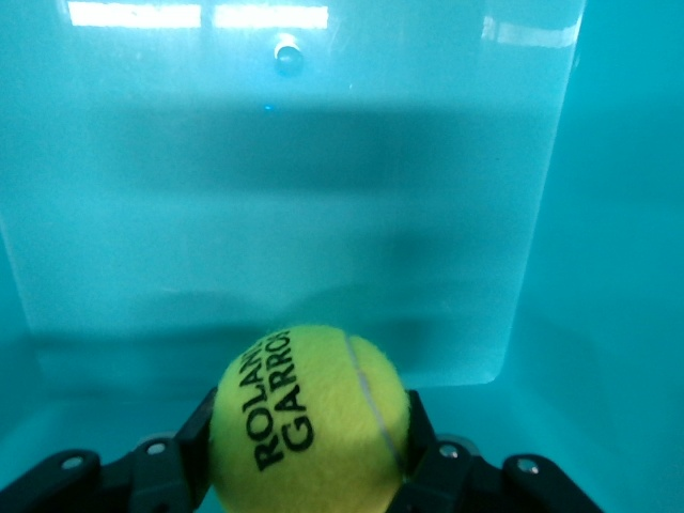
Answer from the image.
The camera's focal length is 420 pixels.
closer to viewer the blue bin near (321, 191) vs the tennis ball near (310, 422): The tennis ball
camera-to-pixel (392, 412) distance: 0.120 metres
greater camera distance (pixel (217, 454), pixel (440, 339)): Pixel (440, 339)
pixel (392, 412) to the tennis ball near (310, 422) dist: 0.026 metres
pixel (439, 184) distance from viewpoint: 0.178 metres
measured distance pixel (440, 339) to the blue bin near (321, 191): 0.098 metres
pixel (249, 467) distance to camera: 0.108 metres
